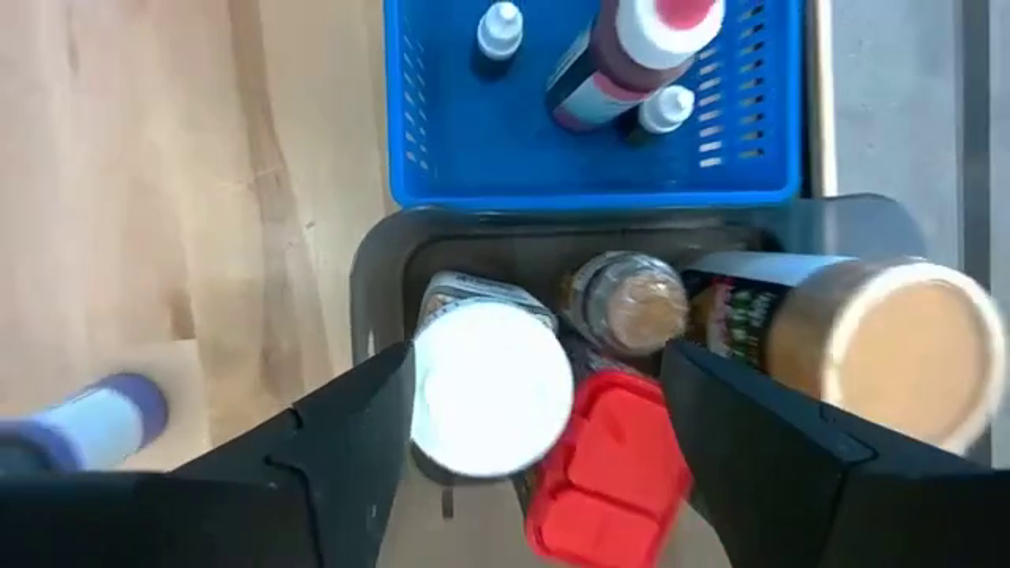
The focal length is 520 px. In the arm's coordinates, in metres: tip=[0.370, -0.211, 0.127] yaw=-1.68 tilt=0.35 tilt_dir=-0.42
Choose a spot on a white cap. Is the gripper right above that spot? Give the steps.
White cap: pixel (493, 388)
Where the gripper would land: (534, 352)
Error right in the picture: about -0.011 m
Error up in the picture: about -0.009 m
Picture right, in the arm's axes = (cos(yaw), sin(yaw)) = (cos(-1.68), sin(-1.68)) = (-0.109, -0.994)
Picture up, in the arm's axes = (-sin(yaw), cos(yaw)) = (0.994, -0.109)
Move = error right * picture right + error up * picture up = -0.011 * (-0.109, -0.994) + (-0.009) * (0.994, -0.109) = (-0.008, 0.012) m
Target = tip + move = (0.370, -0.211) + (-0.008, 0.012) = (0.362, -0.199) m
Length of the move = sqrt((-0.008)^2 + 0.012^2) = 0.014 m
Lined up (within 0.02 m)? 0.014 < 0.02, so yes
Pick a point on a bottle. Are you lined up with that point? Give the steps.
Bottle: pixel (499, 29)
Where the gripper would land: (534, 352)
Error right in the picture: about -0.003 m
Error up in the picture: about 0.109 m
Picture right, in the arm's axes = (cos(yaw), sin(yaw)) = (cos(-1.68), sin(-1.68)) = (-0.109, -0.994)
Picture up, in the arm's axes = (-sin(yaw), cos(yaw)) = (0.994, -0.109)
Move = error right * picture right + error up * picture up = -0.003 * (-0.109, -0.994) + 0.109 * (0.994, -0.109) = (0.109, -0.009) m
Target = tip + move = (0.370, -0.211) + (0.109, -0.009) = (0.479, -0.220) m
Length of the move = sqrt(0.109^2 + (-0.009)^2) = 0.109 m
Lined up (within 0.02 m)? 0.109 >= 0.02, so no
